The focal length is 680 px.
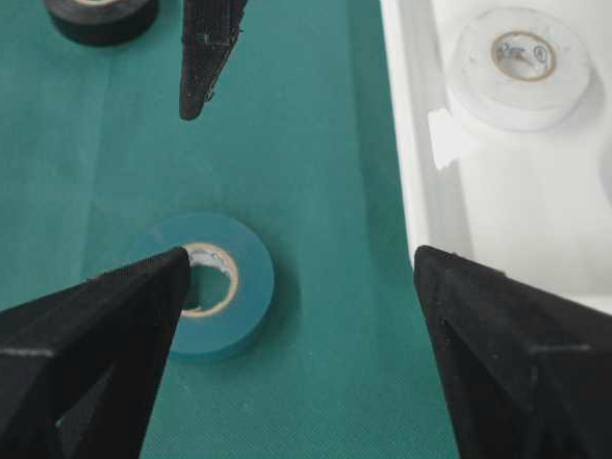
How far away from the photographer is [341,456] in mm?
291

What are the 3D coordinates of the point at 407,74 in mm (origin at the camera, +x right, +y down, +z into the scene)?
(52, -80, 350)

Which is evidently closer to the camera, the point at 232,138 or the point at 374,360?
the point at 374,360

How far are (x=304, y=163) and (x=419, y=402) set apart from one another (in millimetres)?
135

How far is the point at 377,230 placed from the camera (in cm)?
34.1

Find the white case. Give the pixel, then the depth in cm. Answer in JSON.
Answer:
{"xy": [416, 141], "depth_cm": 33.5}

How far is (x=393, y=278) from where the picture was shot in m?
0.330

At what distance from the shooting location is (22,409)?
8.2 cm

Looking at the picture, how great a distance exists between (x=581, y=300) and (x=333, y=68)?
0.610 ft

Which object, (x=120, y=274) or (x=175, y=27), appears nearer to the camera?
(x=120, y=274)

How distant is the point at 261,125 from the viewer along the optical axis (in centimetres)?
36.7

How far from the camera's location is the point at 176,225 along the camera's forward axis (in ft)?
1.043

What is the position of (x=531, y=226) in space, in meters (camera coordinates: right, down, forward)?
(0.116, -0.002, 0.347)

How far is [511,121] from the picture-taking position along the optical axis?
0.367 m

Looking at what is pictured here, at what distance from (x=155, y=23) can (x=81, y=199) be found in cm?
12.0

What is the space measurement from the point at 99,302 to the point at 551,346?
0.070 meters

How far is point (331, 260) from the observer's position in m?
0.333

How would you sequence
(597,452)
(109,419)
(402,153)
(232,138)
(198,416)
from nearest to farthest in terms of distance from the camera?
(597,452), (109,419), (198,416), (402,153), (232,138)
